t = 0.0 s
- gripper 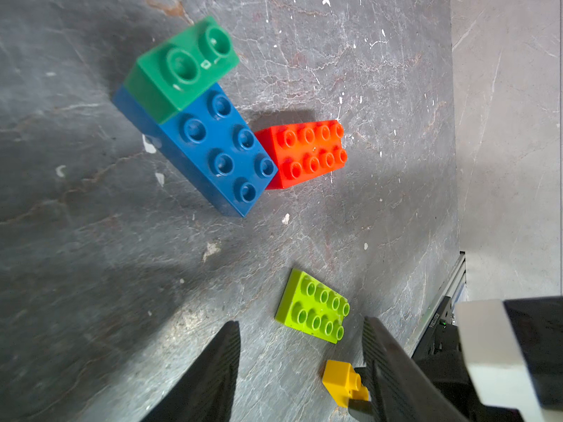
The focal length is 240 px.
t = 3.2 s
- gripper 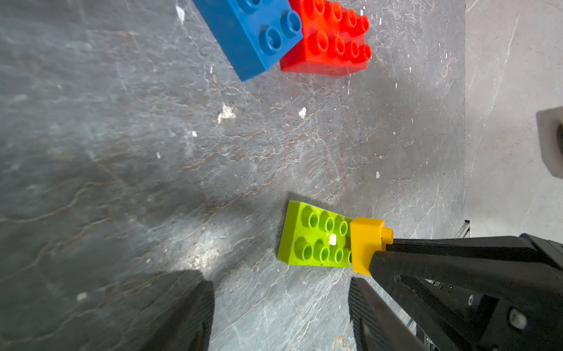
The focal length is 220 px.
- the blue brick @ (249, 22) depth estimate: 0.086 metres
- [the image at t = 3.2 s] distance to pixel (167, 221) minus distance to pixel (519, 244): -0.026 metres
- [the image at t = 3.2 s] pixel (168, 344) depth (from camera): 0.065 metres
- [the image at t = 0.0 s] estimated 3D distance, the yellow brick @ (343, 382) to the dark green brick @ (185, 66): 0.194 metres
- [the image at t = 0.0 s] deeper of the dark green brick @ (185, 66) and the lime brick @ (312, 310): The lime brick
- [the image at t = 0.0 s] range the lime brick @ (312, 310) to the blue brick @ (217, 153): 0.114 metres
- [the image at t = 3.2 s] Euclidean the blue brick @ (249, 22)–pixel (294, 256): 0.105 metres
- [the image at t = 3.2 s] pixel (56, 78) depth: 0.064 metres
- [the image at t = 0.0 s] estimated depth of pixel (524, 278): 0.497 metres
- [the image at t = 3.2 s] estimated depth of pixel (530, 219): 0.486 metres
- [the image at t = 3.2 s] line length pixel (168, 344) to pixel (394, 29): 0.290 metres
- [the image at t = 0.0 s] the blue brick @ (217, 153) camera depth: 0.099 metres
